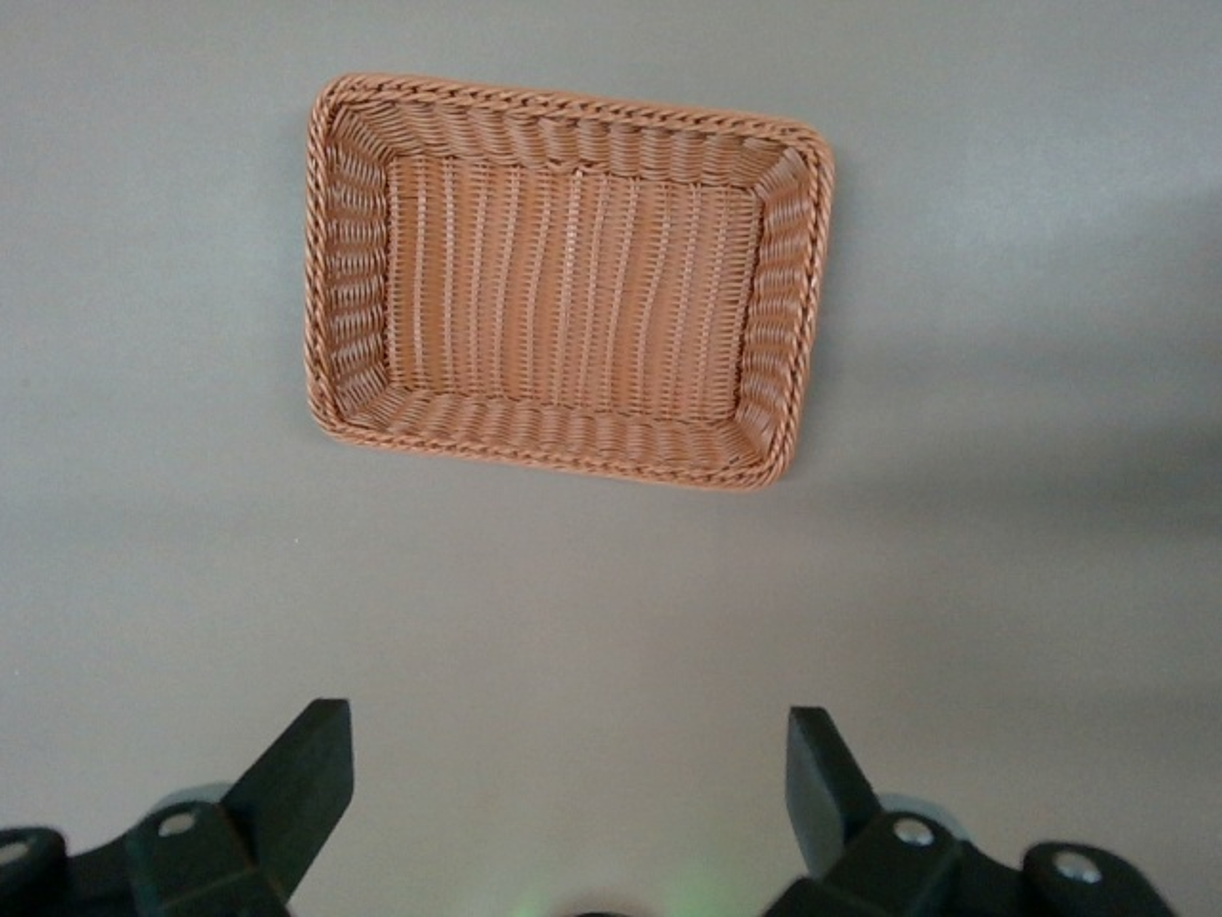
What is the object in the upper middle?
It is an empty rectangular wicker basket.
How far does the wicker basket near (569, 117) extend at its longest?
34.6 centimeters
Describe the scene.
An empty, rectangular brown wicker basket sits on a plain grey surface, seen from above. Two black gripper fingers reach in from the bottom corners of the picture.
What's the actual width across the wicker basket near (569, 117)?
24.5 centimeters
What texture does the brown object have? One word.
Woven
